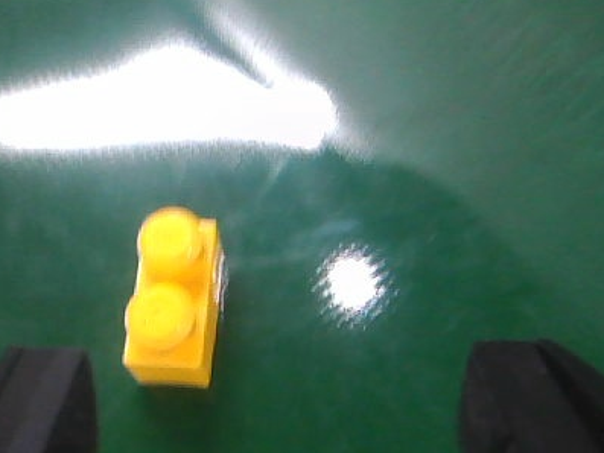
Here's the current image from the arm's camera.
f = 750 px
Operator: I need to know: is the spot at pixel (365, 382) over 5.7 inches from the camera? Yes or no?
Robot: Yes.
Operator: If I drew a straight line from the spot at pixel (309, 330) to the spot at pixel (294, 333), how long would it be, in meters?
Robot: 0.007 meters.
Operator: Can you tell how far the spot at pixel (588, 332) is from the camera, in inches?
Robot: 13.4 inches.
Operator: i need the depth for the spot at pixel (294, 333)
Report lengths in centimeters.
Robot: 33.9 centimeters.
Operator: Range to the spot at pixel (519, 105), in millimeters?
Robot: 389 millimeters.
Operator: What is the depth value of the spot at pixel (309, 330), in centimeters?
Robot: 33.9 centimeters.
